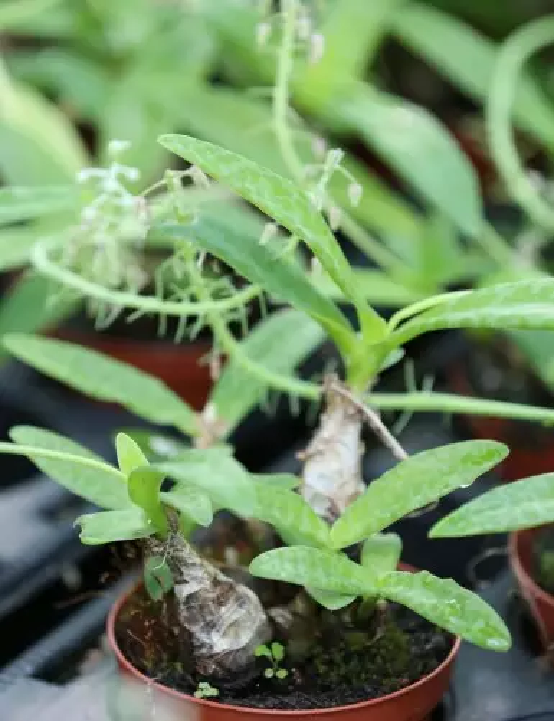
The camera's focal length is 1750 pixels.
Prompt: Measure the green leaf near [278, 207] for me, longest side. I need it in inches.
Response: approximately 2.8 inches

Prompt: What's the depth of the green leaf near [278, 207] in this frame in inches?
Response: approximately 16.6 inches

